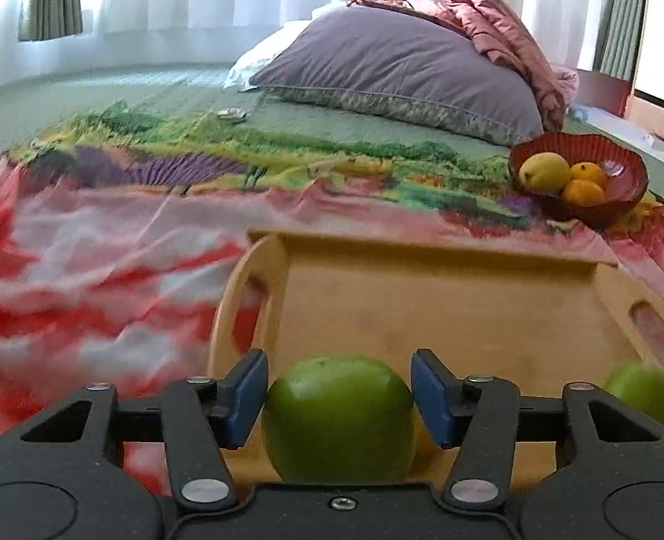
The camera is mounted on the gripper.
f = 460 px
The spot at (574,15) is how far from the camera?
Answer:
Approx. 145 cm
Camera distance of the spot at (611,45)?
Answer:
Approx. 145 cm
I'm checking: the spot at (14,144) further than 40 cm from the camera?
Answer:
Yes
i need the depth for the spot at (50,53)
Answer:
Approx. 140 cm
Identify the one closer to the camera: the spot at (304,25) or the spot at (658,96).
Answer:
The spot at (304,25)
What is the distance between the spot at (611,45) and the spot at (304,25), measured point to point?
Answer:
Approx. 129 cm
